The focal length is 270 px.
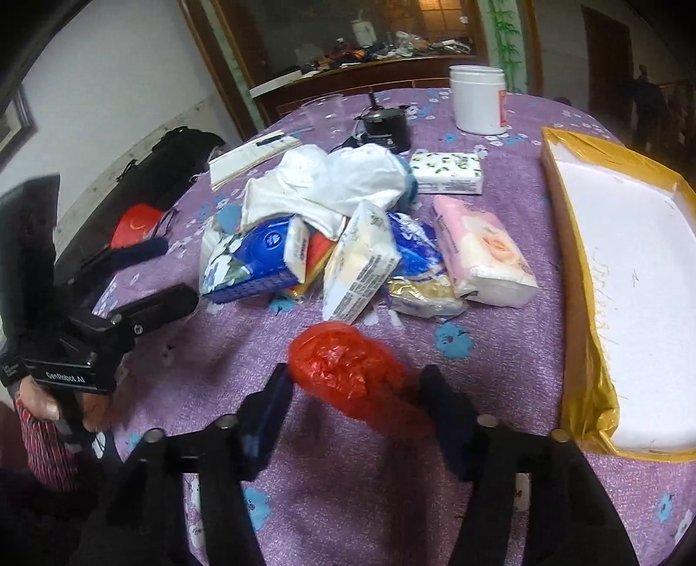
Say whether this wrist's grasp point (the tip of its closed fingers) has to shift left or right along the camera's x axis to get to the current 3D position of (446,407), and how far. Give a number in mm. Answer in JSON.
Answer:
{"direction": "right", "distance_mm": 30}

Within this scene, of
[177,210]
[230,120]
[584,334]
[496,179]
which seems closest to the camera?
[584,334]

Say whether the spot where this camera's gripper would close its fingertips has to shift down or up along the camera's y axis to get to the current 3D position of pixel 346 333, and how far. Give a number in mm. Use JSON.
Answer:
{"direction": "up", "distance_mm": 22}

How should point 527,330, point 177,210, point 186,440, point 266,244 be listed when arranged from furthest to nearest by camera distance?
point 177,210, point 266,244, point 527,330, point 186,440

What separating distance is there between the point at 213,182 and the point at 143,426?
438 millimetres

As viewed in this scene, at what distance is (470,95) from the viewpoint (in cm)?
26.7

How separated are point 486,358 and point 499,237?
0.074m

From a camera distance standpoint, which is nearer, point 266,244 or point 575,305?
point 575,305

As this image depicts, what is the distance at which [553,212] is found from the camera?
0.599ft

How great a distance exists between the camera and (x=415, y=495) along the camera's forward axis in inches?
3.87

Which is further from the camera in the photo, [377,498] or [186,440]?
[377,498]

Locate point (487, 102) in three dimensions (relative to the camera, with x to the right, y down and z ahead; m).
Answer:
(0.185, -0.274, 0.263)

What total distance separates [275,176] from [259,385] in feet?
0.573

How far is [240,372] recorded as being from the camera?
164mm

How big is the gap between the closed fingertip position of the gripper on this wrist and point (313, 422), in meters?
0.038

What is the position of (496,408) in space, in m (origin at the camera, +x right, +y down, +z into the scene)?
(0.071, 0.055, 0.114)

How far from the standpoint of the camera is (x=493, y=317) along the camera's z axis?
146 mm

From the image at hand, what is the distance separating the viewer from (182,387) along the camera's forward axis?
168 mm

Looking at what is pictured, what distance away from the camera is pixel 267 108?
120.2 cm

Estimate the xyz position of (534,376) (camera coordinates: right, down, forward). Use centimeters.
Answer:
(9.7, 4.1, 11.7)

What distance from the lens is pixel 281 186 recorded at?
0.214 meters

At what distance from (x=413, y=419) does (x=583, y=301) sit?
0.101 meters

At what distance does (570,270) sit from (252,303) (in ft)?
0.752

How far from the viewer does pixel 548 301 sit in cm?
14.0

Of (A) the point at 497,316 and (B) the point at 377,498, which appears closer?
(B) the point at 377,498

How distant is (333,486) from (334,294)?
4.17 inches

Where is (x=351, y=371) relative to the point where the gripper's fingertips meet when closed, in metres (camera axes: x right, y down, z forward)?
(-0.003, -0.007, -0.021)
